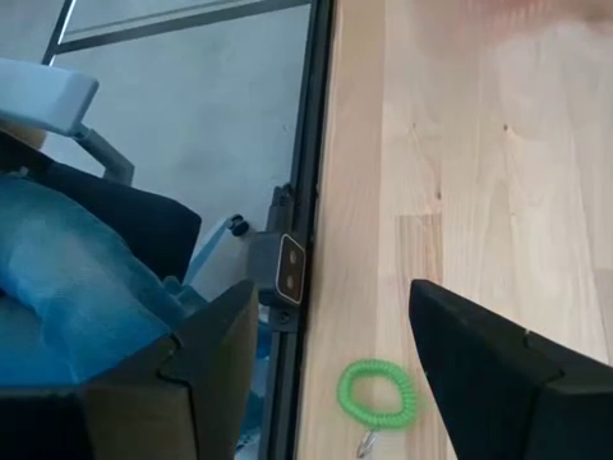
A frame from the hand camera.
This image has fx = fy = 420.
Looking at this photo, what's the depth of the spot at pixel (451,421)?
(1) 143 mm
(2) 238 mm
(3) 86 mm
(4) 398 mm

(3)

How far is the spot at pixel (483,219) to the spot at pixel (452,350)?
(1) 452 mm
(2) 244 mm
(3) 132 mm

(2)

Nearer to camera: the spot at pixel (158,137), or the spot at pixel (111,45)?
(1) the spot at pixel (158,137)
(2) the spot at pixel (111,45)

(1)

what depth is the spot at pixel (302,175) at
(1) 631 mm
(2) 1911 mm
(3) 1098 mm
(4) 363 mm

(4)

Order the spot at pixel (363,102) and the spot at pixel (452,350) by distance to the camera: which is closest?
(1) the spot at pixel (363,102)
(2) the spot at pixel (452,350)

(2)

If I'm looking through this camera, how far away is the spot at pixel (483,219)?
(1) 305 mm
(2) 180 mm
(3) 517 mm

(1)

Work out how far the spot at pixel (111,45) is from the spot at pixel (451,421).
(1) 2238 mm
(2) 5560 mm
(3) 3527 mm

(1)

